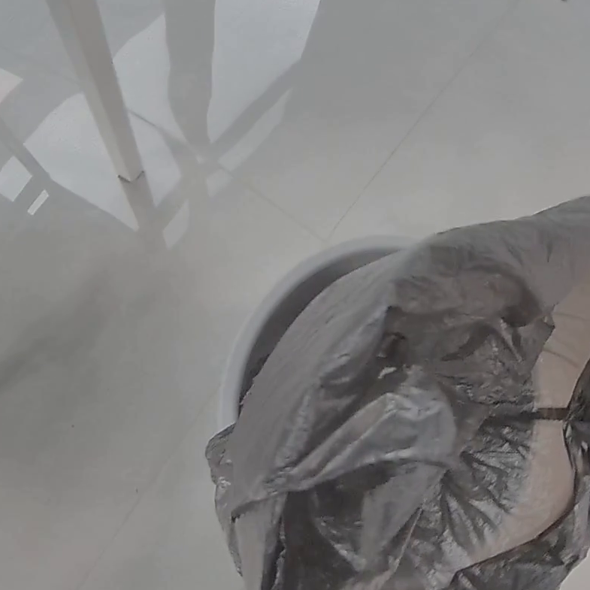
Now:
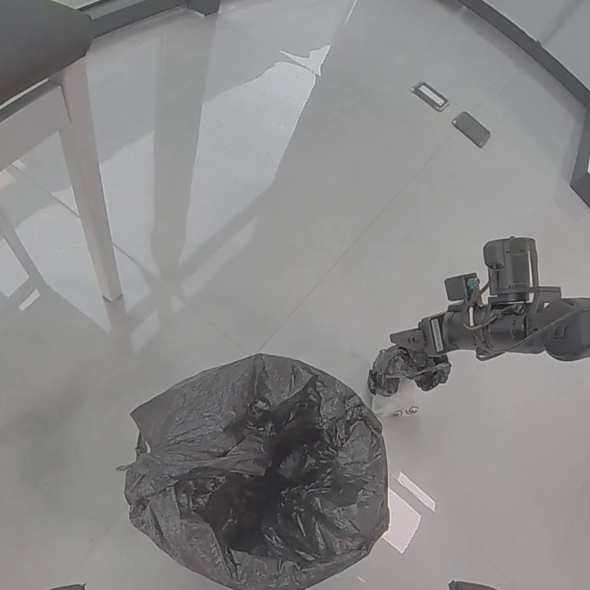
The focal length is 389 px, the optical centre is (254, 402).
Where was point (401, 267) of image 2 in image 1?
[495, 129]
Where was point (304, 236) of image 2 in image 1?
[374, 86]
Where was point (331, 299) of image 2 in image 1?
[417, 165]
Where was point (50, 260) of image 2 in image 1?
[46, 143]
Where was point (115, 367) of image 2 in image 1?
[144, 267]
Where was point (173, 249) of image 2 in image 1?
[206, 109]
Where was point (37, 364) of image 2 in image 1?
[44, 276]
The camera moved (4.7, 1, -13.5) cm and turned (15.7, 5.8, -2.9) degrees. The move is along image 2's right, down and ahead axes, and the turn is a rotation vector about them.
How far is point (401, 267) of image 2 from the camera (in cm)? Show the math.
Match in image 1: (495, 129)
Lens distortion: too large to triangulate
Depth by eye ~ 75.9 cm
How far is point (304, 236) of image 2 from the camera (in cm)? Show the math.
Match in image 1: (374, 86)
Lens distortion: too large to triangulate
Depth by eye ~ 72.1 cm
